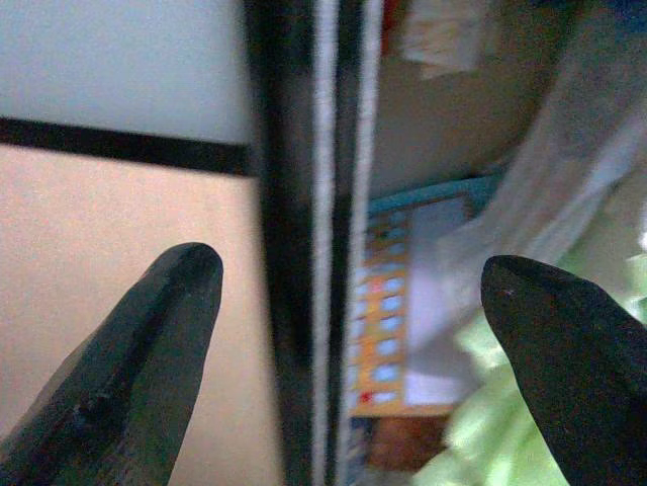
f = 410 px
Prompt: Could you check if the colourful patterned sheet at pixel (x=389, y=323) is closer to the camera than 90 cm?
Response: yes

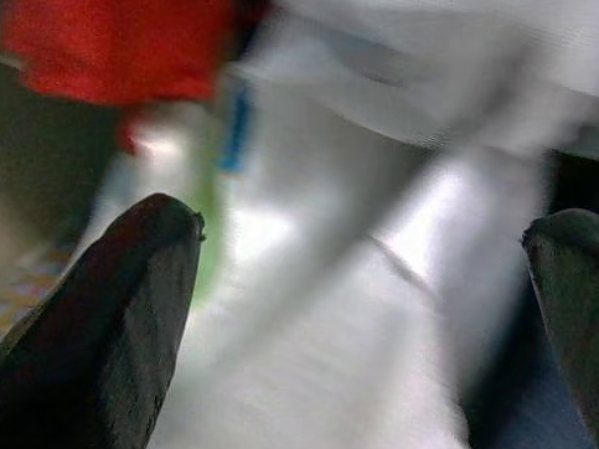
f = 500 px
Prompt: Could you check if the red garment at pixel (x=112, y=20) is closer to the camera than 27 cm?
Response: yes

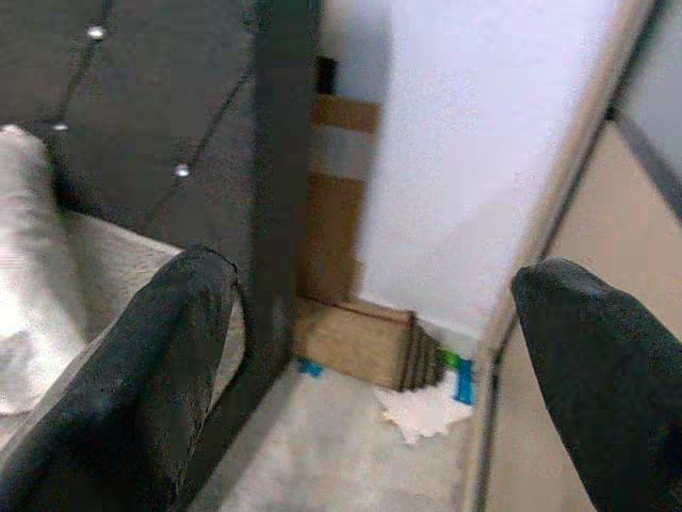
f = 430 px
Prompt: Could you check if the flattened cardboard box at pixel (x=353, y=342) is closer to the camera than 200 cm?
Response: yes

